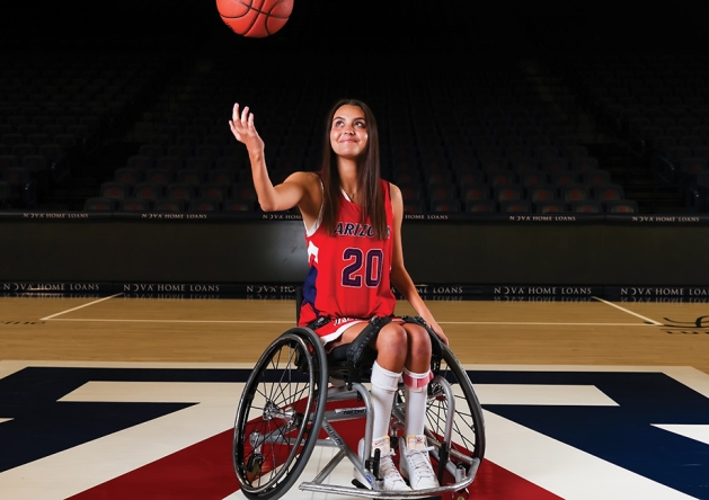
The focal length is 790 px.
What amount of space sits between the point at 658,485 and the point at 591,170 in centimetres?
823

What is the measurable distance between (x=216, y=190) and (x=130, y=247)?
1.34m

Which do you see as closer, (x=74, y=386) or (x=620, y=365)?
(x=74, y=386)

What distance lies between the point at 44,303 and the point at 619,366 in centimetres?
547

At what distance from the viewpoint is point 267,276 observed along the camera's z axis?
864 cm

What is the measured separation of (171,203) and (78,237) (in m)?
1.10

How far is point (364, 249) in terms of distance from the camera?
99.1 inches

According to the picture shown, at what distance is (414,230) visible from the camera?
28.3 ft

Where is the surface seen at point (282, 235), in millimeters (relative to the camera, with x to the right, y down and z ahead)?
(-785, -153, 8609)

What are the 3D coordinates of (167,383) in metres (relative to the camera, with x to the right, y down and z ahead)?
(-0.97, 0.70, 4.12)

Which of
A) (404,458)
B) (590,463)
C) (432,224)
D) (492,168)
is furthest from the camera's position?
(492,168)

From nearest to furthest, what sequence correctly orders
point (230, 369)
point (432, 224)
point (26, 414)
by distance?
point (26, 414), point (230, 369), point (432, 224)

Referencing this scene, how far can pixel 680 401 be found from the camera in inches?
148

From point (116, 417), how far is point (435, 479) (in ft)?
5.71

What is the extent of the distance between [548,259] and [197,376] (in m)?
5.23

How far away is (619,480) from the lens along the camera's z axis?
2.59 m

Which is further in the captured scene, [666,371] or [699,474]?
[666,371]

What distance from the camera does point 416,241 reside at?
8625 mm

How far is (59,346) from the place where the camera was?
208 inches

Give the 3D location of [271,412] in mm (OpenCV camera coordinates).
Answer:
(-255, 499, 2424)

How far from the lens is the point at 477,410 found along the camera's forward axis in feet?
7.52

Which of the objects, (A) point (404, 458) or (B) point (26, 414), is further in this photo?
(B) point (26, 414)

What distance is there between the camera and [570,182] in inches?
377
